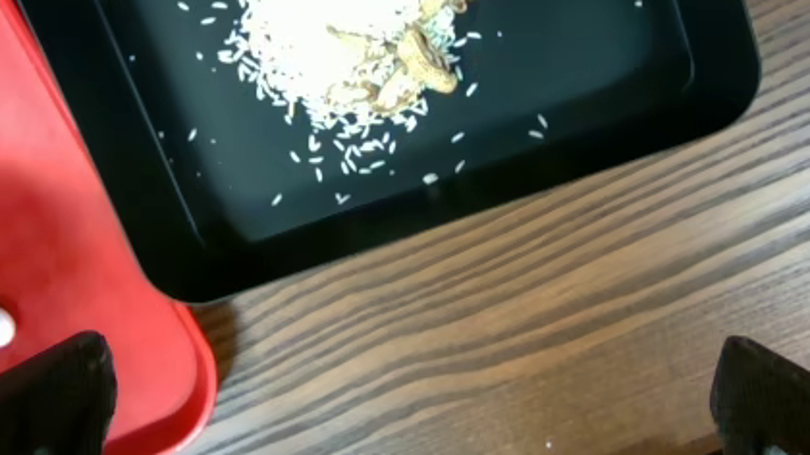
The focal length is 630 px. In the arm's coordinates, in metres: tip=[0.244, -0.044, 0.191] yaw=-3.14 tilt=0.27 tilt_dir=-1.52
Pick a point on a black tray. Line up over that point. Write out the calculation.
Black tray: pixel (635, 70)
Where the gripper would land: (420, 143)
Gap right in the image: about 0.097 m
Gap up in the image: about 0.035 m
Image right, in the arm's axes = (cos(yaw), sin(yaw)) = (cos(-3.14), sin(-3.14)) = (-1.000, -0.002)
Image up, in the arm's axes = (-sin(yaw), cos(yaw)) = (0.002, -1.000)
Move = gap right * image right + gap up * image up = 0.097 * (-1.000, -0.002) + 0.035 * (0.002, -1.000) = (-0.097, -0.035) m
Goal = tip + move = (0.244, -0.044) + (-0.097, -0.035) = (0.147, -0.079) m
Length of the move = sqrt((-0.097)^2 + (-0.035)^2) = 0.103 m
Lined up to begin with (within 0.02 m)? 0.103 >= 0.02, so no
